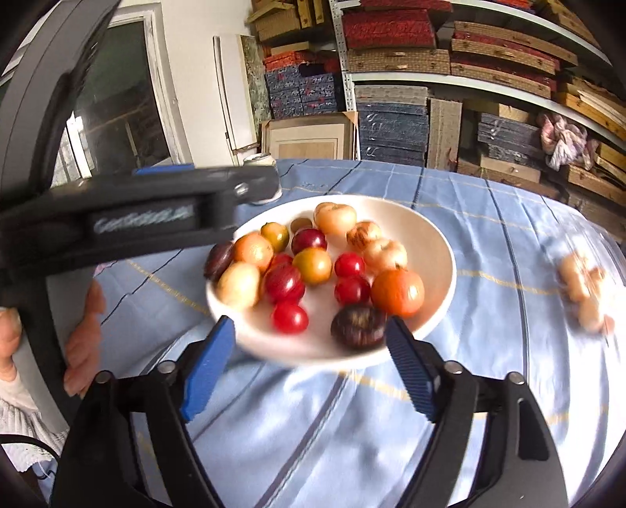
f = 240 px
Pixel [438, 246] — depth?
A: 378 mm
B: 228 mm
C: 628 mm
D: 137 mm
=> B
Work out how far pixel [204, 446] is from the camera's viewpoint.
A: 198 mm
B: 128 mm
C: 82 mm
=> B
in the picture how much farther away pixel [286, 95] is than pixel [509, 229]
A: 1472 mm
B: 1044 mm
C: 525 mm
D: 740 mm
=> B
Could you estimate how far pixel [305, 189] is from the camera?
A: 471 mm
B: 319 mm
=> A
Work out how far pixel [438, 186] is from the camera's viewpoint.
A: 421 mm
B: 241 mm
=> A
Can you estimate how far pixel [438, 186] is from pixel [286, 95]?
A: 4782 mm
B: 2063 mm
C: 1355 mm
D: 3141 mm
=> C
